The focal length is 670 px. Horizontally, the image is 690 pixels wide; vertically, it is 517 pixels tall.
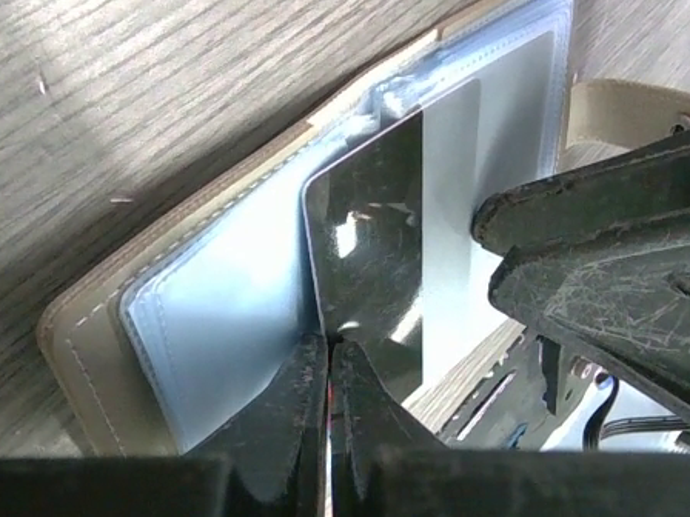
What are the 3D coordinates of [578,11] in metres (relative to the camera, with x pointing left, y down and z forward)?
(-0.066, -0.070, 0.189)

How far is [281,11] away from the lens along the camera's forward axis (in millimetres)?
113

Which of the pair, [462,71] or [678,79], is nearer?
[462,71]

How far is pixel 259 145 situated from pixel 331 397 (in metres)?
0.047

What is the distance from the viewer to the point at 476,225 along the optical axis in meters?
0.175

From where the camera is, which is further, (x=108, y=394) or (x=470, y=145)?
(x=470, y=145)

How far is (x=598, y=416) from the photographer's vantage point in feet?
1.083

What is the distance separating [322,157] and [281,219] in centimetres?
1.4

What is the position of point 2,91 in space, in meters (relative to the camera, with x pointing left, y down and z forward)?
(0.044, -0.021, 0.085)

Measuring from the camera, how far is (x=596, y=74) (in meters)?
0.215

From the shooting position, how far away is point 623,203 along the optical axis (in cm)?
16.9

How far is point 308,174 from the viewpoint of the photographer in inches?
4.98

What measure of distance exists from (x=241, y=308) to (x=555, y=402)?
0.219 meters

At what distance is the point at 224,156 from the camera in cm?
11.6

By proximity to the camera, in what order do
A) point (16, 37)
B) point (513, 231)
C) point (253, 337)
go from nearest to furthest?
point (16, 37) < point (253, 337) < point (513, 231)

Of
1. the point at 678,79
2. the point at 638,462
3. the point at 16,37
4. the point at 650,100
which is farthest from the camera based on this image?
the point at 678,79

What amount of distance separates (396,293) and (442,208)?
0.077 ft

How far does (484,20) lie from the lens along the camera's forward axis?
15.3cm

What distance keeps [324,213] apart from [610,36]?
133 mm

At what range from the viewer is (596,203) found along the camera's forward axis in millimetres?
170

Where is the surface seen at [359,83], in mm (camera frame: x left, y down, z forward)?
(-3, -34, 131)

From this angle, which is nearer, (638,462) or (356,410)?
(638,462)
